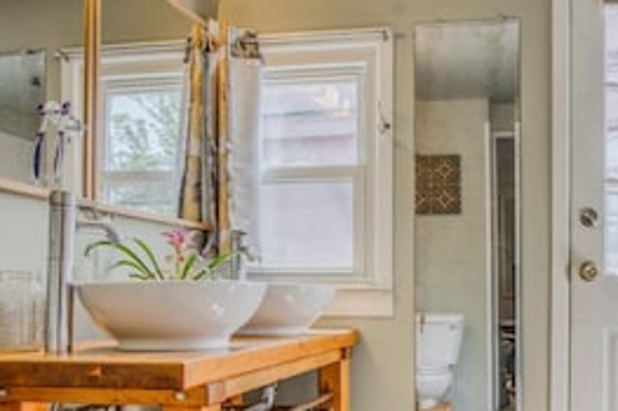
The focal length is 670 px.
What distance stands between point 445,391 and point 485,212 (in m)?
0.63

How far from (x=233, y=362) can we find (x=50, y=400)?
0.34m

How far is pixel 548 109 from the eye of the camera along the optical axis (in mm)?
2234

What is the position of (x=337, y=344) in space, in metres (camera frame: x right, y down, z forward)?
(0.09, 0.43, 2.07)

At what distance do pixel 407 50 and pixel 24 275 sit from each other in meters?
1.43

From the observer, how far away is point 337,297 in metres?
2.37

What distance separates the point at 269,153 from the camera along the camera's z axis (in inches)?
99.5

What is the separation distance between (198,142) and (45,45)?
609 millimetres

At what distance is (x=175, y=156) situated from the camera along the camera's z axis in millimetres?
2246

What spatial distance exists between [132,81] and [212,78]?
1.25ft

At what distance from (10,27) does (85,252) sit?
511 millimetres

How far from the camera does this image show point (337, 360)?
7.10 feet

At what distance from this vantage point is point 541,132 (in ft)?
7.31

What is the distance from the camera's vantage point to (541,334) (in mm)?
2118

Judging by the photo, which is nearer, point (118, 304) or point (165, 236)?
point (118, 304)

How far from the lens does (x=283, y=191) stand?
2497 millimetres

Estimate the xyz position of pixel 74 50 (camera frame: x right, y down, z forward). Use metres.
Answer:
(-0.54, -0.36, 1.90)

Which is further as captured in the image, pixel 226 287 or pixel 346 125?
pixel 346 125

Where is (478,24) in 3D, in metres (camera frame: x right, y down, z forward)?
(0.60, -0.62, 2.36)

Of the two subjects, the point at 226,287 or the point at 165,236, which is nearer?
the point at 226,287

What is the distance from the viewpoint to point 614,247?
2.11 metres
